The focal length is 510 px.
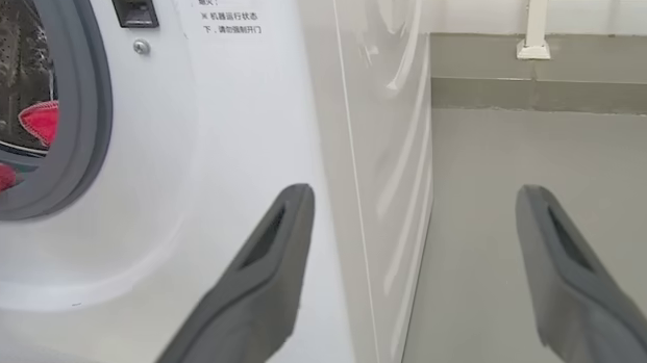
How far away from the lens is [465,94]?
1.108 m

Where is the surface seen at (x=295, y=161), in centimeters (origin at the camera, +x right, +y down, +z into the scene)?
(-1.6, -1.1, 29.3)

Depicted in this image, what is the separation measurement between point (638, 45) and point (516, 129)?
426 mm

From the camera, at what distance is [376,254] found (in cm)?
42.8

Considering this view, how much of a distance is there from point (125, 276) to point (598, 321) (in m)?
0.405

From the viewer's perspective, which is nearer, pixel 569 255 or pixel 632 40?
pixel 569 255

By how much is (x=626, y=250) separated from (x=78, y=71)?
72.4 cm

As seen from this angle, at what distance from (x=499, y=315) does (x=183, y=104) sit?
51.2cm

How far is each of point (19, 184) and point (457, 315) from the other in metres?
0.506

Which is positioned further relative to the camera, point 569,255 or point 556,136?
point 556,136

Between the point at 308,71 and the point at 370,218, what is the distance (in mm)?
167

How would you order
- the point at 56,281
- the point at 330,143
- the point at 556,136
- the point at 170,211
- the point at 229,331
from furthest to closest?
the point at 556,136 → the point at 56,281 → the point at 170,211 → the point at 330,143 → the point at 229,331

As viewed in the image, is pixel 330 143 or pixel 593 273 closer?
pixel 593 273

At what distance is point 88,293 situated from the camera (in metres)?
0.445

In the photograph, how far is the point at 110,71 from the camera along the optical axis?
12.60 inches

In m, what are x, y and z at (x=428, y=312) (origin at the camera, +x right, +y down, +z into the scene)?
(0.139, 0.175, 0.677)

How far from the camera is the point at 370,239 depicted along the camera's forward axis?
15.83 inches

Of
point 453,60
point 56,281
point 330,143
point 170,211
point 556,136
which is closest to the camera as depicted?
point 330,143

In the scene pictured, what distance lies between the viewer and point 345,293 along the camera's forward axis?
35.3 centimetres

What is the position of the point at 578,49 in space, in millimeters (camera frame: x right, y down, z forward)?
(608, -318, 1143)

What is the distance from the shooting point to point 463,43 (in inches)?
49.00

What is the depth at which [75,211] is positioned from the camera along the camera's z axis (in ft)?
1.341

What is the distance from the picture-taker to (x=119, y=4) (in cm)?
28.8
